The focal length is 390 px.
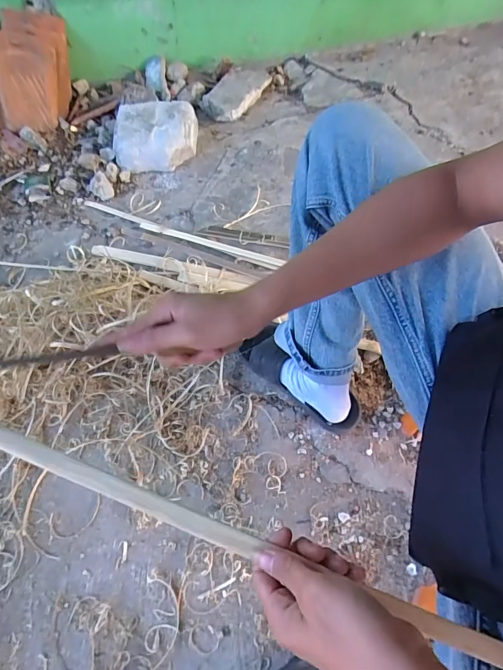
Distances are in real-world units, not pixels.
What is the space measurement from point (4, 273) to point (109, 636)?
2.739 feet

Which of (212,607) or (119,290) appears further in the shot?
(119,290)

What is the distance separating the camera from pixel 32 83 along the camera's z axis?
118.7 cm

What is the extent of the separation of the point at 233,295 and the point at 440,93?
120.4 centimetres

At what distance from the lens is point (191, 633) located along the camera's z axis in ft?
2.10

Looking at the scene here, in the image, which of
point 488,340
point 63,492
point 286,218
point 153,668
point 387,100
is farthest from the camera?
point 387,100

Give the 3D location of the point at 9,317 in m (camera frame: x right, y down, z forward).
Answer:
(-0.523, -0.037, 0.832)

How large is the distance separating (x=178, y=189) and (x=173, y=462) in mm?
770

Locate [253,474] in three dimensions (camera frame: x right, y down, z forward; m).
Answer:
(0.002, 0.258, 0.744)

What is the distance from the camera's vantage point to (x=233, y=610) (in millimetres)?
650

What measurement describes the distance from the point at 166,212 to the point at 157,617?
92.3cm

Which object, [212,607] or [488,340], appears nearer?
[488,340]

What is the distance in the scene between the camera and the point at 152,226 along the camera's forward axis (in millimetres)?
1023

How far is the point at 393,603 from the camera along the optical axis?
1.003 ft

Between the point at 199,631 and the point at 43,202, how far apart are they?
3.707 feet

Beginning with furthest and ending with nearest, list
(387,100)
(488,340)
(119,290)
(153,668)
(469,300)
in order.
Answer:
(387,100) → (119,290) → (153,668) → (469,300) → (488,340)

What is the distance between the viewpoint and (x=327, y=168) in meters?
0.47

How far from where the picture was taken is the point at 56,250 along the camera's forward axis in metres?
1.04

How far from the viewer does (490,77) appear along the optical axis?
1.18 m

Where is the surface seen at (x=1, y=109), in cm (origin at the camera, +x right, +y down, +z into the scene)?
(-79.4, -71.7, 119.3)

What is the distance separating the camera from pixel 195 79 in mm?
1322

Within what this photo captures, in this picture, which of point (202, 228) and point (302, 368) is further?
point (202, 228)

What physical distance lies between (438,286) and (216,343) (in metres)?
0.26
